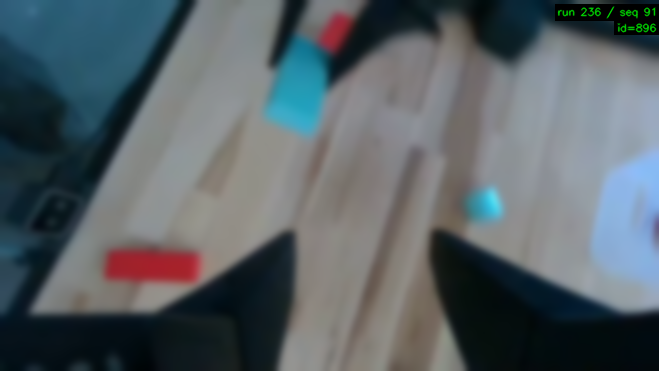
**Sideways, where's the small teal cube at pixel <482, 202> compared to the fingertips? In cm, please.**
right: 14.8

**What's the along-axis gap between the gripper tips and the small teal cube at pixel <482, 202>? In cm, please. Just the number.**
23.7

